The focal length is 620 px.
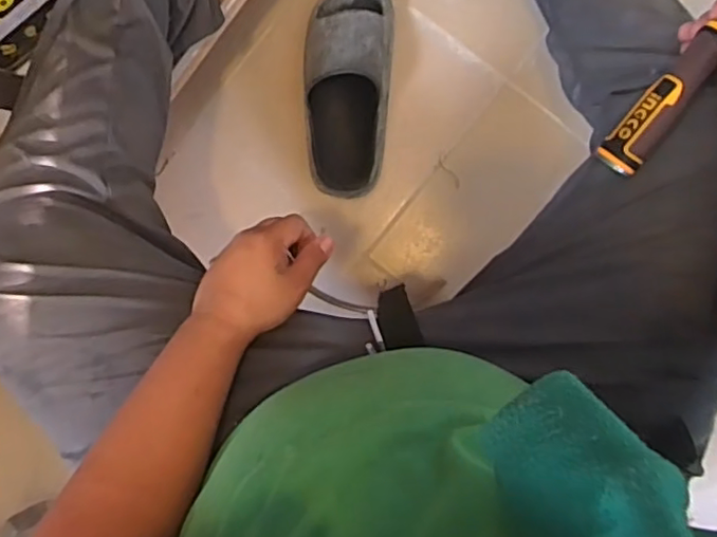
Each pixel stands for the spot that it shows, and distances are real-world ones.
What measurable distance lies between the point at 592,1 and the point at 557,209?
23.1 cm

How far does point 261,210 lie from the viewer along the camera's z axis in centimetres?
88.3

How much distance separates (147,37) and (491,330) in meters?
0.432

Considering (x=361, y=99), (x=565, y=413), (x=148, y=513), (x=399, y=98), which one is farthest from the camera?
(x=399, y=98)

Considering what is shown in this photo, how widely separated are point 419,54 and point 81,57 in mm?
440

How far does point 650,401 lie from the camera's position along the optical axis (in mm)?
477

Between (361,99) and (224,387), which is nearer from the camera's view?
(224,387)

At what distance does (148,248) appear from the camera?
56.7 cm

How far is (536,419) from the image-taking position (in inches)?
9.43

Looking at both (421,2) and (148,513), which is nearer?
(148,513)

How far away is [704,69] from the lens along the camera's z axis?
0.476 metres

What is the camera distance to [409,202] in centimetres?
84.4

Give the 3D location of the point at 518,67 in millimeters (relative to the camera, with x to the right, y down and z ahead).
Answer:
(212, -267, 813)

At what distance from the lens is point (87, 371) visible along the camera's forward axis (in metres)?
0.505

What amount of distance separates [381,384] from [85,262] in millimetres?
282

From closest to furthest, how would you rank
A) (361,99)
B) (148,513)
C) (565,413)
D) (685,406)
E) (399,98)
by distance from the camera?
(565,413)
(148,513)
(685,406)
(361,99)
(399,98)

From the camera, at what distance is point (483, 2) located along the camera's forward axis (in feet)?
2.646

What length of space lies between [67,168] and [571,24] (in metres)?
0.502

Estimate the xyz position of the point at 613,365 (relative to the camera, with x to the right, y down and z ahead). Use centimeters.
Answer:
(19.5, 7.3, 48.2)

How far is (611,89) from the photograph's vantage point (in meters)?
0.568

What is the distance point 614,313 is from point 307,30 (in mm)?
564

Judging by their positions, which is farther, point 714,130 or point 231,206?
point 231,206

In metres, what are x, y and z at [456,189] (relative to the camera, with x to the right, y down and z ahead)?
(0.131, -0.106, 0.831)
